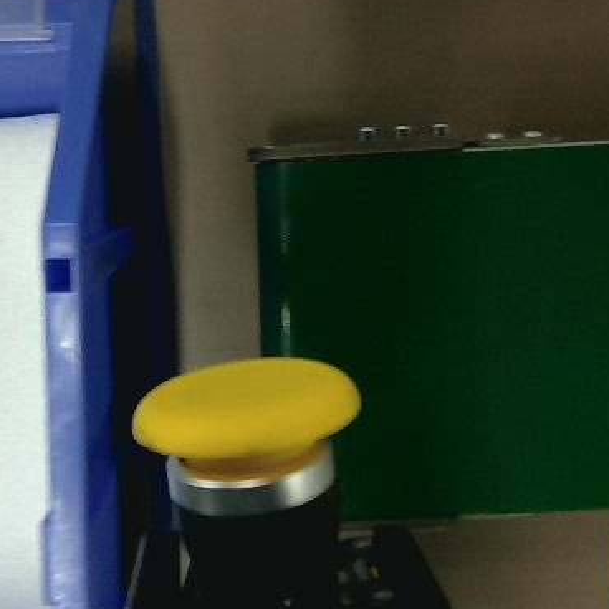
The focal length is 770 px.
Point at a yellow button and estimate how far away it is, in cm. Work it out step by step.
Pixel: (268, 407)
Endpoints: (136, 412), (356, 412)
Span in pixels = 356 - 136 = 220 px
Real span ≈ 4.2 cm
Distance = focal length · real span / span in pixels = 770 · 4.2 / 220 = 14.7 cm
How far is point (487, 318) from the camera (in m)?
0.307
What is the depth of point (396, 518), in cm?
32.1
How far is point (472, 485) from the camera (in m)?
0.318
